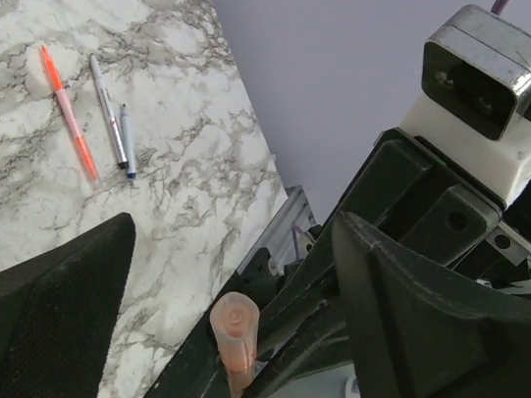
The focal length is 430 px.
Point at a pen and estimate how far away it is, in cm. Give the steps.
Pixel: (63, 98)
Opposite edges: (41, 46), (94, 179)
Size in the image = sqrt((94 - 41)**2 + (179 - 46)**2) = 143 px
True size ~ 13.7 cm
Distance = focal length * true size / size in the image = 430 * 13.7 / 143 = 41.2 cm
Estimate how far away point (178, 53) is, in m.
0.61
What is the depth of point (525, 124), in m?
0.17
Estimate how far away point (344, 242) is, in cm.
13.4
